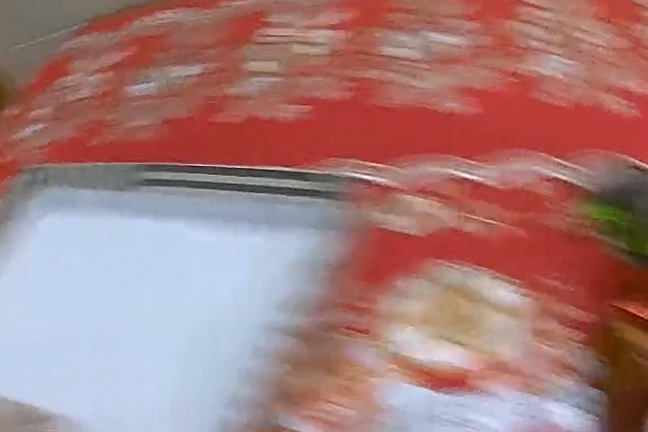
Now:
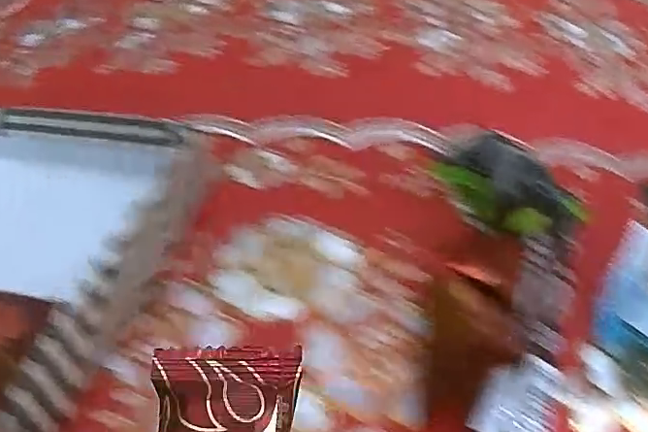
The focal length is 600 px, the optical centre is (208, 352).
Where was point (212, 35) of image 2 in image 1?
[332, 76]
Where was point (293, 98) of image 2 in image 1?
[428, 138]
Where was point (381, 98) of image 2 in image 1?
[513, 132]
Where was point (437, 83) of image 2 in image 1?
[566, 112]
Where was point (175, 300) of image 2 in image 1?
[348, 355]
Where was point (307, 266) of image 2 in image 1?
[477, 313]
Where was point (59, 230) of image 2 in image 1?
[216, 288]
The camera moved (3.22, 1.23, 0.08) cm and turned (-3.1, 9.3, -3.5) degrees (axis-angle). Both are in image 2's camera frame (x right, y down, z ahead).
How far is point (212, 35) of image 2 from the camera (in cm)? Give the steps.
Same point in image 1: (332, 76)
Lens distortion: too large to triangulate
Depth ≈ 36.3 cm
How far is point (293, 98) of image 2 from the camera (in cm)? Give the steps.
Same point in image 1: (428, 138)
Lens distortion: too large to triangulate
Depth ≈ 31.0 cm
